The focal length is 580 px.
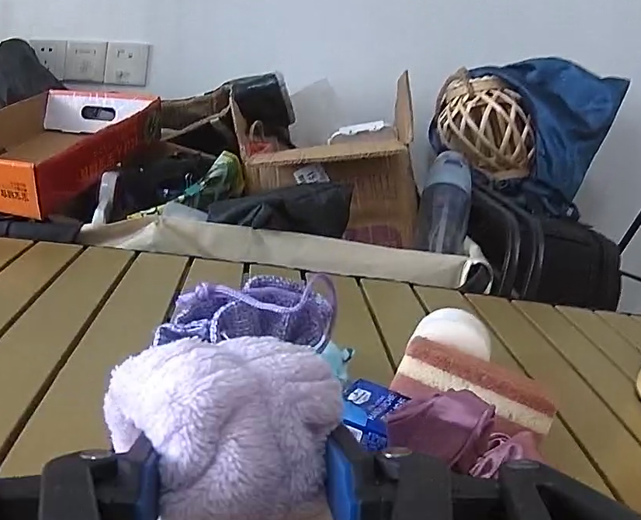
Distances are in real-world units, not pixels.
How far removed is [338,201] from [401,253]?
9.6 centimetres

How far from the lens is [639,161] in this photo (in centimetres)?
121.2

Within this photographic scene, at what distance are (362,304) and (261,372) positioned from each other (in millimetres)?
437

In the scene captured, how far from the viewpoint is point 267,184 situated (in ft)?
2.625

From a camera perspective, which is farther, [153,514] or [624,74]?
[624,74]

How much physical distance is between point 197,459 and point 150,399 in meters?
0.019

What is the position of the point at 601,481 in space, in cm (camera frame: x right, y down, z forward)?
(18.4, 13.8, 32.3)

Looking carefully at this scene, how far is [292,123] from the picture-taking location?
1009 millimetres

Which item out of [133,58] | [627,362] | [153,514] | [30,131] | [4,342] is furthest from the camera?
[133,58]

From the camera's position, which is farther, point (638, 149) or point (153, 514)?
point (638, 149)

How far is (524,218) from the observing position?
0.680 m

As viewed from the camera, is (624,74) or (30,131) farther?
(624,74)

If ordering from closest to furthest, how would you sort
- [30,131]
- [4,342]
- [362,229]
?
[4,342] → [362,229] → [30,131]

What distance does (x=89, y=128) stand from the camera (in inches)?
35.50

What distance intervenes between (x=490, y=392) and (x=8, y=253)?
1.601ft

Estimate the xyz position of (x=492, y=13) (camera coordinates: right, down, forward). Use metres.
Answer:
(0.368, -0.511, 1.097)

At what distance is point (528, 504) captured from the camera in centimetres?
8.2

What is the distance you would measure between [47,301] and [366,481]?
0.424 metres

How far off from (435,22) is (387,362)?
34.45 inches

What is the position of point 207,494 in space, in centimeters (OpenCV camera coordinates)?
(-2.2, 4.7, 10.8)

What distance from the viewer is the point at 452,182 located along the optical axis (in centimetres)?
80.4

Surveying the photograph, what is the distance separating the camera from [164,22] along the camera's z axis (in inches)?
41.22

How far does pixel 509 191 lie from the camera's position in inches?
39.61
